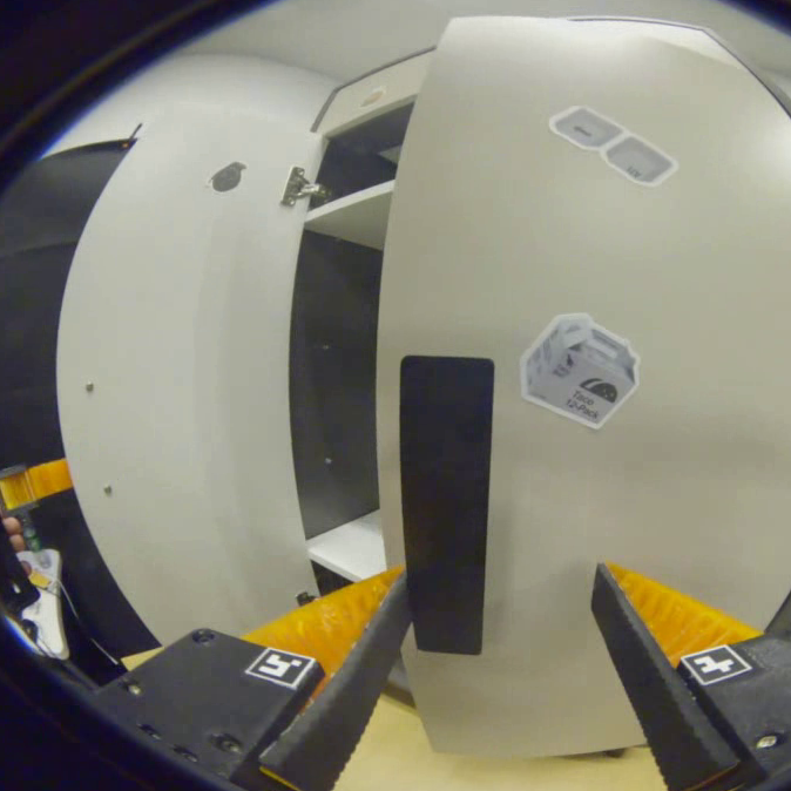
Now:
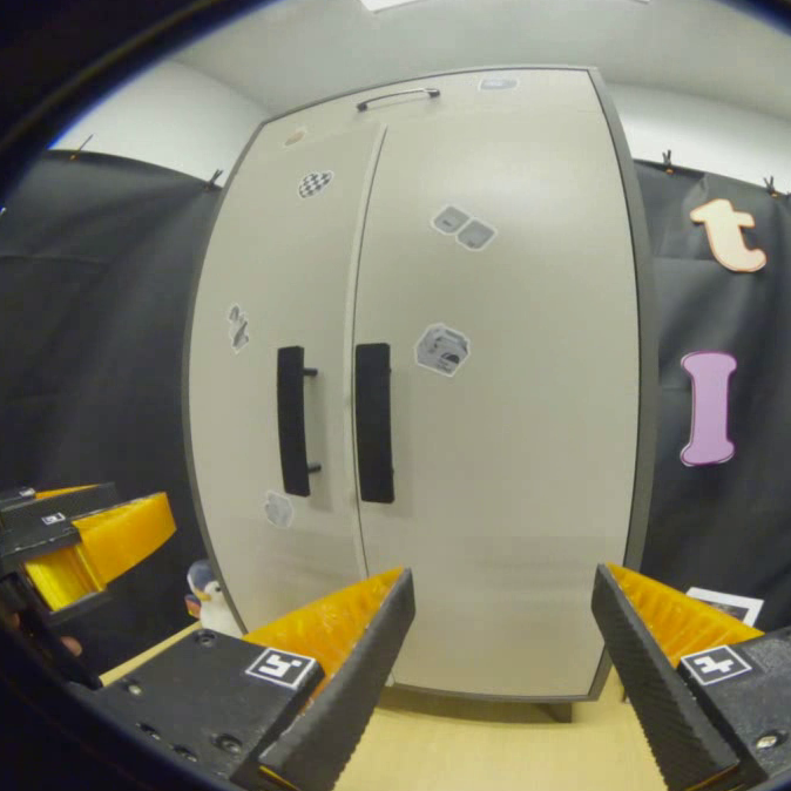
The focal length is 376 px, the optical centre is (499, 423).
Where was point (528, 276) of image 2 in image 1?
[724, 259]
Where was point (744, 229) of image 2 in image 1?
out of view
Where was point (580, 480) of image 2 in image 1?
[745, 565]
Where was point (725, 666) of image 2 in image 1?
on the gripper
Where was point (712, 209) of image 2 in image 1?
out of view
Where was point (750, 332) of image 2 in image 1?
out of view
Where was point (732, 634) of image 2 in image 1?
on the gripper
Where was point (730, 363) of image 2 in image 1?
out of view
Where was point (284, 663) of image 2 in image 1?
on the gripper
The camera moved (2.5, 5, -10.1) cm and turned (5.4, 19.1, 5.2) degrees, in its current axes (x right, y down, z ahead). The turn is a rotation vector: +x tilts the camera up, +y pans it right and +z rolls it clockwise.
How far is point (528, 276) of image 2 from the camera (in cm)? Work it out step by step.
Match in image 1: (724, 259)
Lens distortion: too large to triangulate
Depth by eye ≈ 28.2 cm
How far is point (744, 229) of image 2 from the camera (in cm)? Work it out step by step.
Match in image 1: out of view, so can't triangulate
Depth by eye ≈ 70.4 cm
